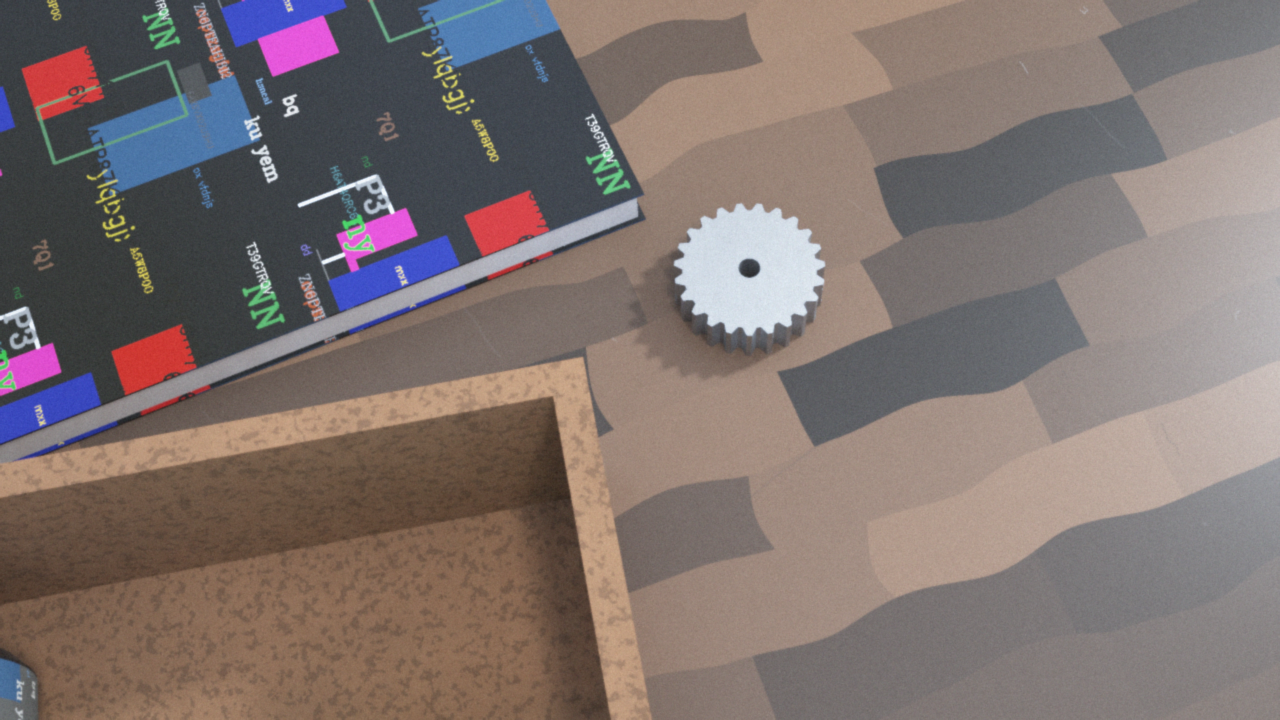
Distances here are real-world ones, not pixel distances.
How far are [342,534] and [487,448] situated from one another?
63 millimetres

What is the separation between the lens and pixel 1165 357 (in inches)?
19.04

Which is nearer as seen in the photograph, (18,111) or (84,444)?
(84,444)

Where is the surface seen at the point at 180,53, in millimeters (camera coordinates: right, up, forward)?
(-151, 101, 526)

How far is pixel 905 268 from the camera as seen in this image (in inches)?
19.68

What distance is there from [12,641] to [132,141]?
0.161 m

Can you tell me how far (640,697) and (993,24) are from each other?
0.925ft

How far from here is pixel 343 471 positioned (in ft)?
1.380

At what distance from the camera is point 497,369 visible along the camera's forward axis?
1.607 feet

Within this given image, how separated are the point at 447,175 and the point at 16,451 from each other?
6.05 inches

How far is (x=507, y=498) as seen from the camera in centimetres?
45.9

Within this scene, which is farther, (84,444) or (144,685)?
(84,444)

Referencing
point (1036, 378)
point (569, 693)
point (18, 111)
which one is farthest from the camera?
point (18, 111)

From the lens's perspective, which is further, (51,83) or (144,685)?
(51,83)

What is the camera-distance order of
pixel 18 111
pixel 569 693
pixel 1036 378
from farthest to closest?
pixel 18 111, pixel 1036 378, pixel 569 693

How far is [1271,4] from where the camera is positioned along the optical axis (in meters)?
0.538

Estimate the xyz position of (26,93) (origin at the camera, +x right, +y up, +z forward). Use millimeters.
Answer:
(-200, 87, 521)

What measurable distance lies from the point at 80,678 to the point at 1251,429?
0.345 m

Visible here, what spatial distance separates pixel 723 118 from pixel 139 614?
239 millimetres

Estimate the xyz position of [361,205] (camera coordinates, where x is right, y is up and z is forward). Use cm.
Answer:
(-8.7, 4.8, 49.8)

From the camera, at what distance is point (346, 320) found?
0.491m

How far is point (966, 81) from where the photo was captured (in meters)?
0.529

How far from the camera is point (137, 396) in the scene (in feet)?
1.572
